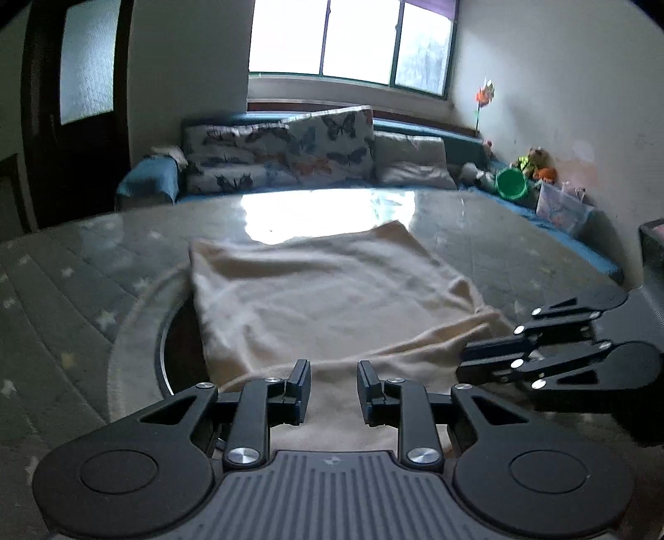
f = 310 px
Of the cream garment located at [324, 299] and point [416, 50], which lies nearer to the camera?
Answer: The cream garment located at [324, 299]
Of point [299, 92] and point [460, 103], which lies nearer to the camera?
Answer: Point [299, 92]
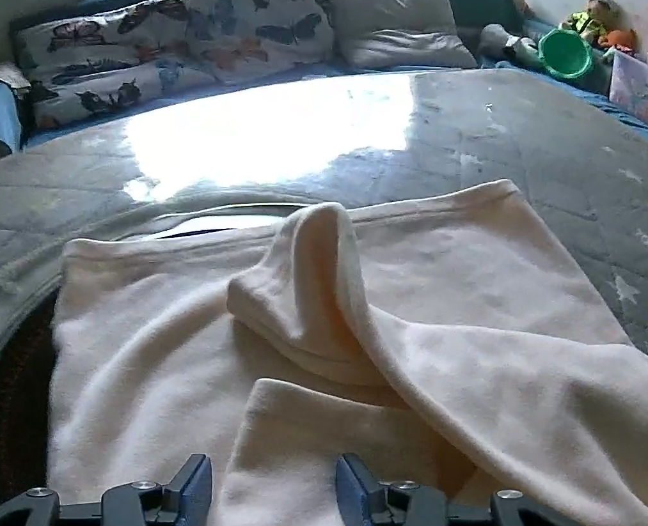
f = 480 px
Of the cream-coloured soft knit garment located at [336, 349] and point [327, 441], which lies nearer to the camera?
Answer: Point [327, 441]
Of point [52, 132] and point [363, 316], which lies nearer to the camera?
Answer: Point [363, 316]
